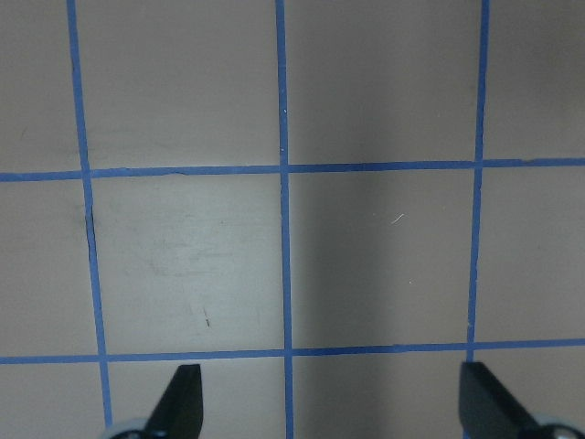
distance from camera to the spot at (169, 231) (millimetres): 530
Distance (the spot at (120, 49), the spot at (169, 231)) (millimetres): 223
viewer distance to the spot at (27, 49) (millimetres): 494
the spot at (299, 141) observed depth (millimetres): 518
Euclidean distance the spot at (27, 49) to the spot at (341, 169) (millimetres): 397
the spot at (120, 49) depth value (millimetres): 497
